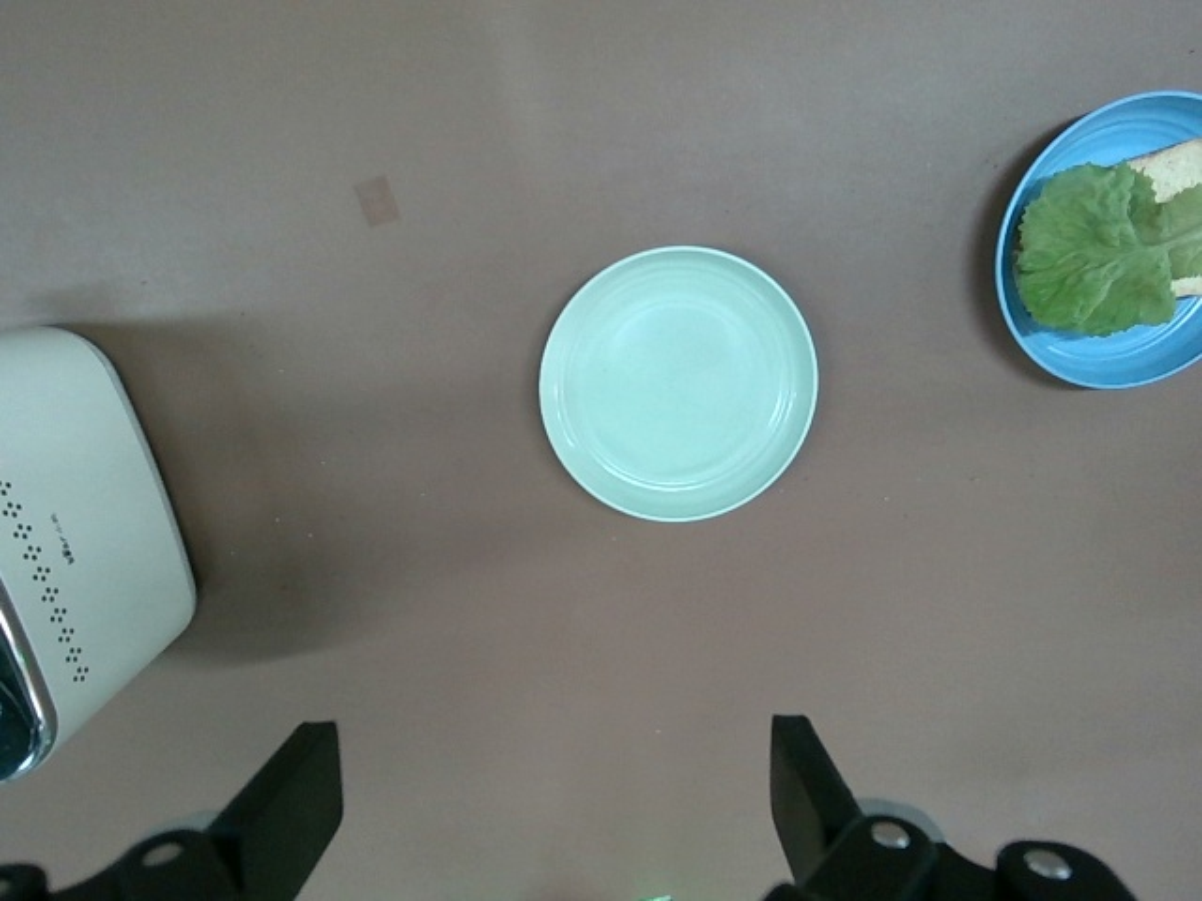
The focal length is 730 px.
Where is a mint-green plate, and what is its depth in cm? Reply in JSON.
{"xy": [678, 383], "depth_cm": 53.4}
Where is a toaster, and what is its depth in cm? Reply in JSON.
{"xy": [76, 526], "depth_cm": 44.0}
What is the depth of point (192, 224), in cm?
50.0
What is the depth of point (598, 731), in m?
0.623
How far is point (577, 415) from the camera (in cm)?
53.4
